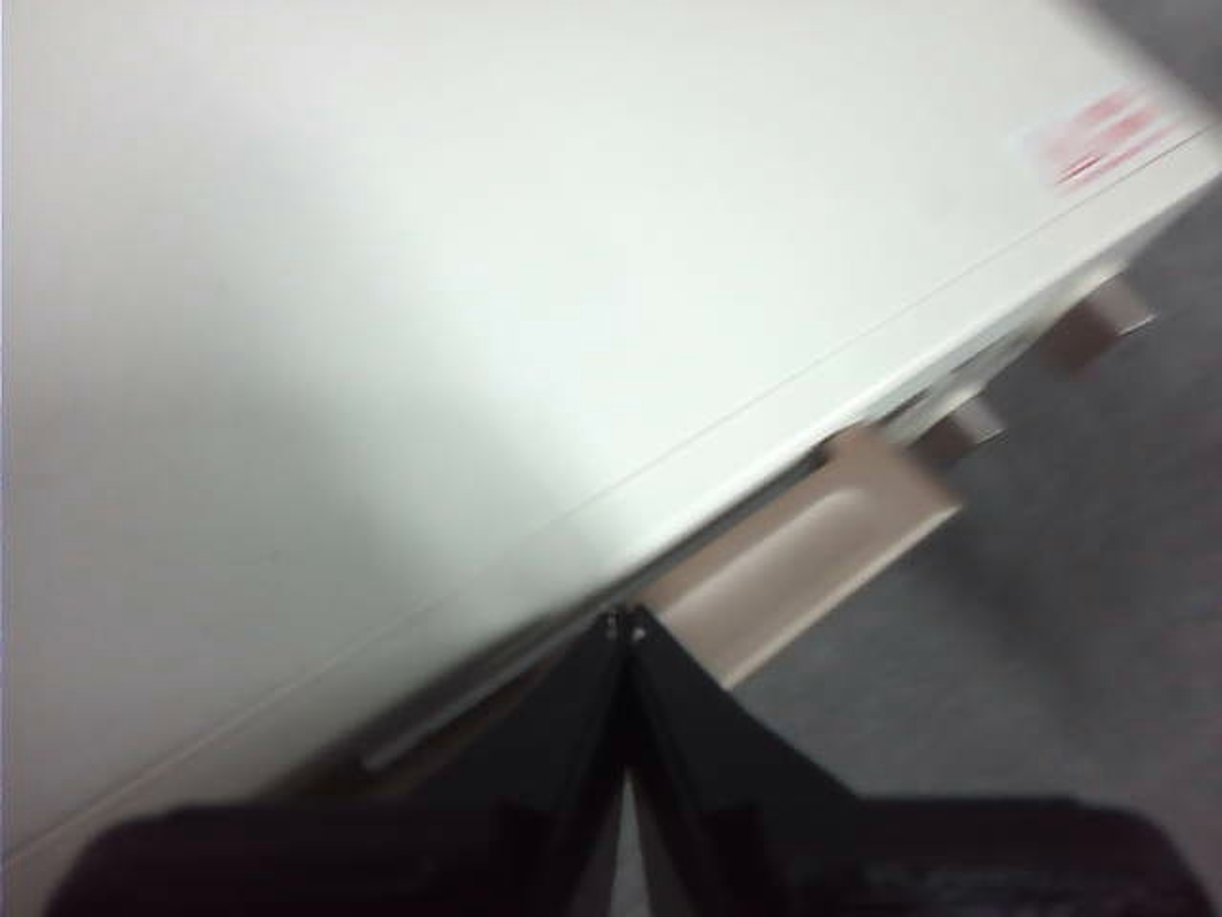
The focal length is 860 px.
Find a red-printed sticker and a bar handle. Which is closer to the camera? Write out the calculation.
Red-printed sticker: at (1116, 138), depth ≈ 21.4 cm
Bar handle: at (812, 553), depth ≈ 16.6 cm
Compare the depths: 16.6 < 21.4
Closer: bar handle
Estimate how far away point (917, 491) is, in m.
0.177
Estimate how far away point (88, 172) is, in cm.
15.9
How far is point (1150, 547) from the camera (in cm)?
41.7
